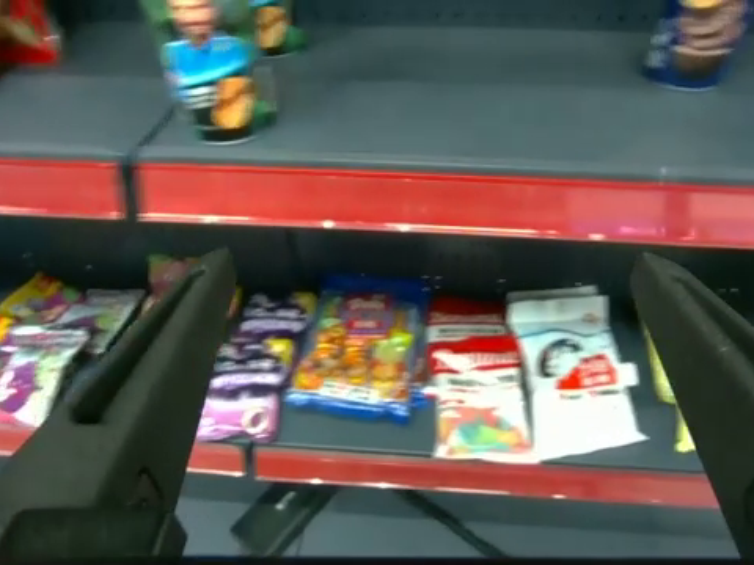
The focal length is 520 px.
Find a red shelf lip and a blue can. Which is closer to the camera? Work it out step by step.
Red shelf lip: pixel (658, 212), depth: about 33.6 cm
Blue can: pixel (701, 25), depth: about 40.2 cm
Compare the depths: 33.6 < 40.2
Closer to the camera: red shelf lip
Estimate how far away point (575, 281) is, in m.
0.795
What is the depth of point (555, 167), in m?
0.342
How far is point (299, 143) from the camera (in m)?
0.367
